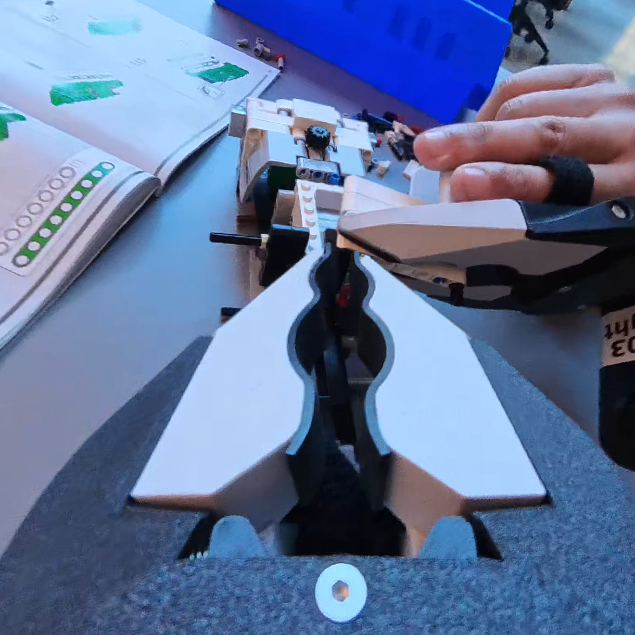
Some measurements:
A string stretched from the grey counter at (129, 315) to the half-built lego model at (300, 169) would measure 111 millimeters.
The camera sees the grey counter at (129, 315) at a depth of 213 millimeters.
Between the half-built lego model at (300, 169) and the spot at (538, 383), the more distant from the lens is the spot at (538, 383).
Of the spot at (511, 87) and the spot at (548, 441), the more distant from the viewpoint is the spot at (511, 87).
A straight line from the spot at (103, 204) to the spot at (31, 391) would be 95 millimeters long.
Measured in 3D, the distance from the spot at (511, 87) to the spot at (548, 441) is 183 millimeters.
